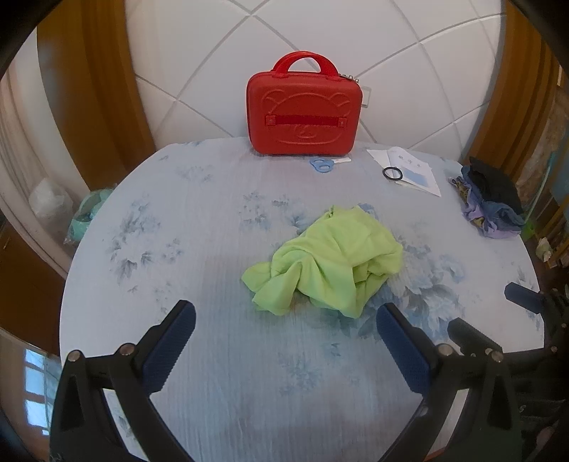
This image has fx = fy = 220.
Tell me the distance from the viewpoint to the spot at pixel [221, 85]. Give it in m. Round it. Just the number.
0.61
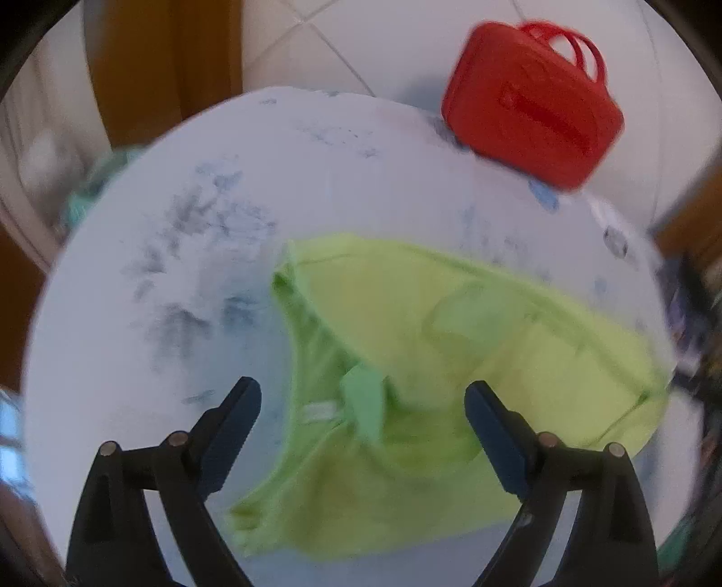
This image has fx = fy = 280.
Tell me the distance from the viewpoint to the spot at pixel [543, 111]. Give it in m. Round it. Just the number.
0.26
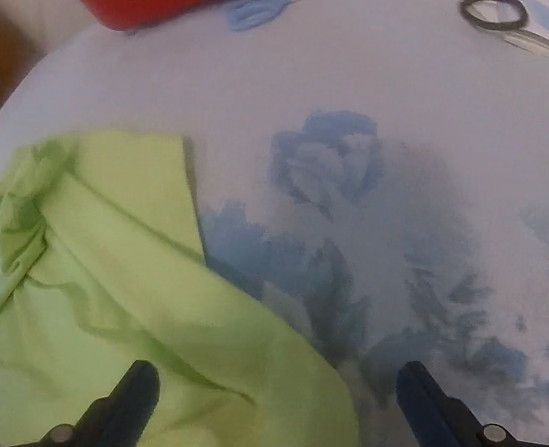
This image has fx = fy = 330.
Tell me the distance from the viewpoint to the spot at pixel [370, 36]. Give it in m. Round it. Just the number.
0.20
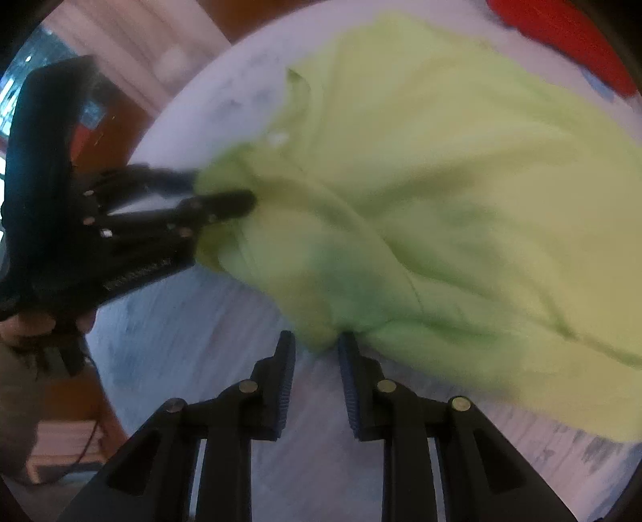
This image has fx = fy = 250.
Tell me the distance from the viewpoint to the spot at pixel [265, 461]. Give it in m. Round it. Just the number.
0.11
